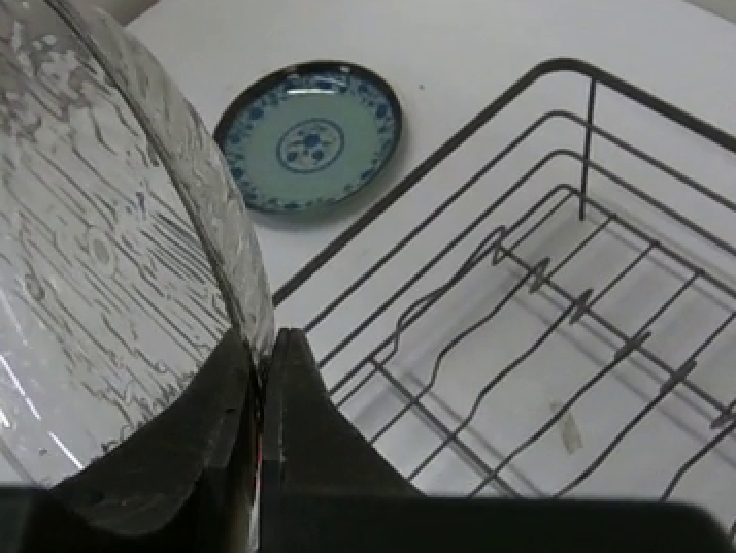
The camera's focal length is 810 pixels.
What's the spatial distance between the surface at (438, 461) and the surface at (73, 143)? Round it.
They're about 35 cm apart.
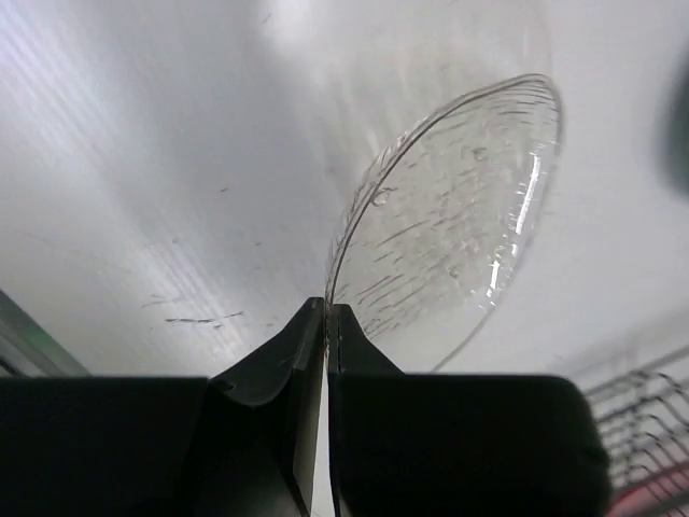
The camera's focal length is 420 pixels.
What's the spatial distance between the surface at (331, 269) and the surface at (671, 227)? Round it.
They're about 21 cm apart.
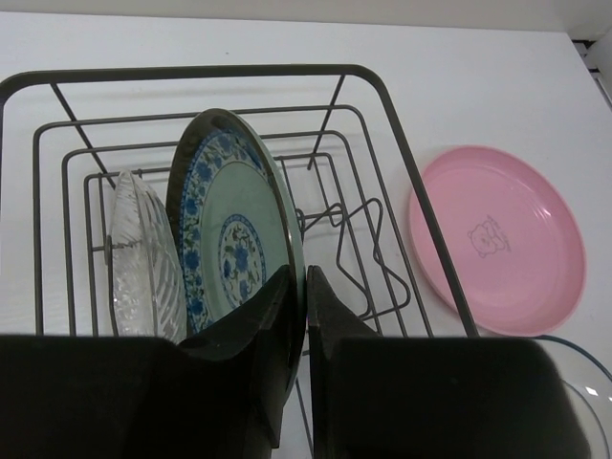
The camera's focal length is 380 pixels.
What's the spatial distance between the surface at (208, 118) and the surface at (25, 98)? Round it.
They're about 26 cm apart.
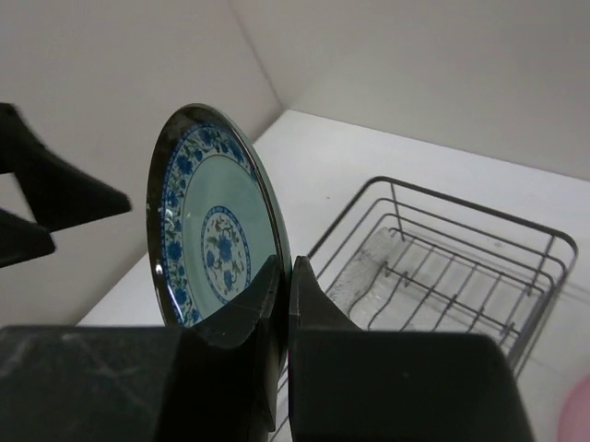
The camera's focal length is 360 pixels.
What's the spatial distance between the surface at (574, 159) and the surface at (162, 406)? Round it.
They're about 59 cm apart.
